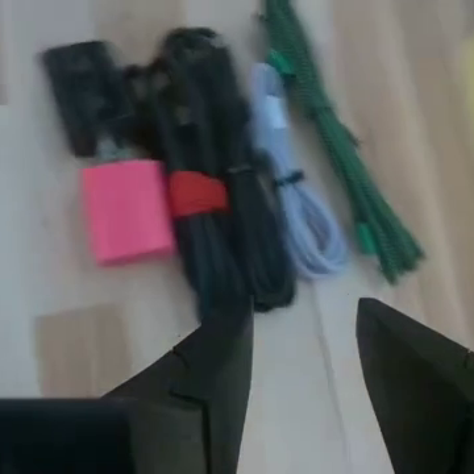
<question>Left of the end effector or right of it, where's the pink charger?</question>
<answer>left</answer>
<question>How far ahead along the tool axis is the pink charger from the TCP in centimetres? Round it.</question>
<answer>6cm</answer>
